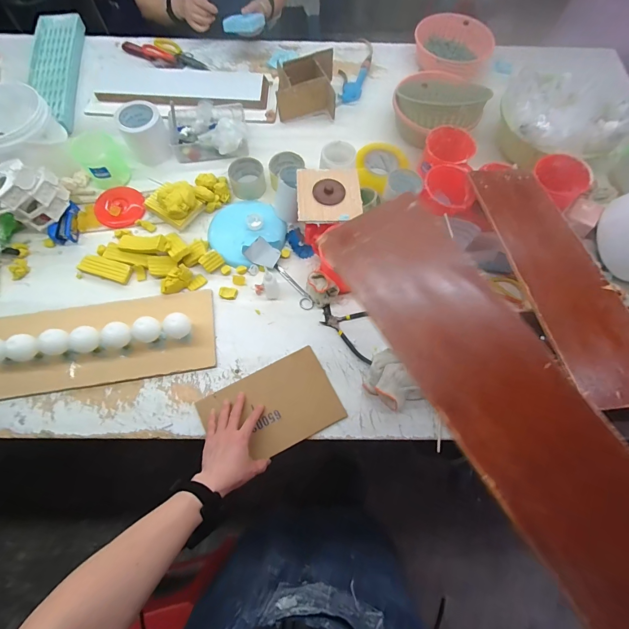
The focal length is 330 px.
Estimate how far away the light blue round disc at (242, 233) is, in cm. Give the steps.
Edges: (207, 234), (286, 234)
Real span ≈ 18.9 cm
Apparent span = 286 − 207 = 79 px
Depth = focal length × real span ÷ apparent span = 330 × 18.9 ÷ 79 = 78.9 cm
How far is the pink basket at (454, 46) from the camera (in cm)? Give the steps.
Edges: (415, 46), (495, 46)
Real span ≈ 24.7 cm
Apparent span = 495 − 415 = 80 px
Depth = focal length × real span ÷ apparent span = 330 × 24.7 ÷ 80 = 101.9 cm
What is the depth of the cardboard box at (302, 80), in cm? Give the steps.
Edges: (331, 48), (331, 118)
Real span ≈ 19.9 cm
Apparent span = 118 − 48 = 70 px
Depth = focal length × real span ÷ apparent span = 330 × 19.9 ÷ 70 = 93.8 cm
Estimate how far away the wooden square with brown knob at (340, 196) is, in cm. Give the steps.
Edges: (296, 196), (361, 196)
Real span ≈ 13.8 cm
Apparent span = 361 − 296 = 65 px
Depth = focal length × real span ÷ apparent span = 330 × 13.8 ÷ 65 = 70.1 cm
